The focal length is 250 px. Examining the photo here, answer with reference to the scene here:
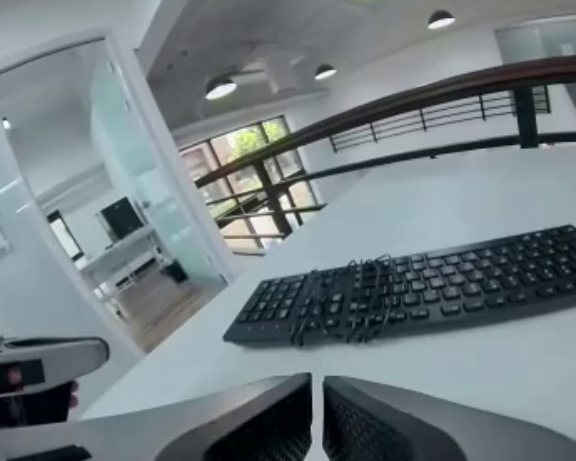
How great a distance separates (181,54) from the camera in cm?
306.8

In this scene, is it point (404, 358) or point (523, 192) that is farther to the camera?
point (523, 192)

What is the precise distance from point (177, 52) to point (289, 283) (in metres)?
3.948

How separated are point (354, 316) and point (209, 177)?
5.081 ft

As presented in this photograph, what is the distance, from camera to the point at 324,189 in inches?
224.91

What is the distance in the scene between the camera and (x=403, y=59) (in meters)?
3.956

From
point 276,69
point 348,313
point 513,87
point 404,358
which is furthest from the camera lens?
point 276,69

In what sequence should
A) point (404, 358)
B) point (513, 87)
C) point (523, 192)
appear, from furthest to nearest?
point (513, 87), point (523, 192), point (404, 358)

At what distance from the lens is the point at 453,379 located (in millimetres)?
131

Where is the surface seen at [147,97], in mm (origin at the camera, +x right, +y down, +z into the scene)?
(-811, -757, 1308)

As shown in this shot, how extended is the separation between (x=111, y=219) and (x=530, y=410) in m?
2.989

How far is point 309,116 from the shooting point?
5329mm

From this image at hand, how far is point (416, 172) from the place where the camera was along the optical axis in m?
0.623

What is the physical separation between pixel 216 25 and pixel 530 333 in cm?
418.5

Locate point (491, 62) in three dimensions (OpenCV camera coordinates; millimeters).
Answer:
(3298, -2945, 3048)

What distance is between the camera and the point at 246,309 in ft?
1.023

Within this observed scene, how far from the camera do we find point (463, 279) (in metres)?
0.197

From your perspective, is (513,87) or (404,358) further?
(513,87)

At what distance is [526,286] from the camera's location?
0.156m

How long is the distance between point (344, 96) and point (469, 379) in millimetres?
5783

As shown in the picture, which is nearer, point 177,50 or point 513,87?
point 513,87

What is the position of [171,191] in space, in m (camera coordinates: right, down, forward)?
(-0.693, -0.235, 1.461)

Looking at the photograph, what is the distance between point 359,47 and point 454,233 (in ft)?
17.745
